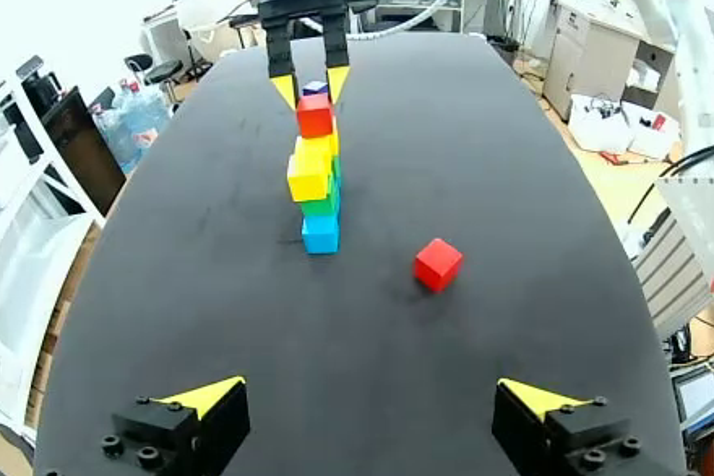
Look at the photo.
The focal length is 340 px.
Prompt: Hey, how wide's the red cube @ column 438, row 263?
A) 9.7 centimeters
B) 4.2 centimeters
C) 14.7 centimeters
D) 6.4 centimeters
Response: B

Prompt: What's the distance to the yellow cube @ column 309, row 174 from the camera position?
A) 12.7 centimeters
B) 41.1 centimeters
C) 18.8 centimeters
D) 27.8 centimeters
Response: D

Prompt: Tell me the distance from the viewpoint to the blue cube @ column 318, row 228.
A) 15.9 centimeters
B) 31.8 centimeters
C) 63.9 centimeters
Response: B

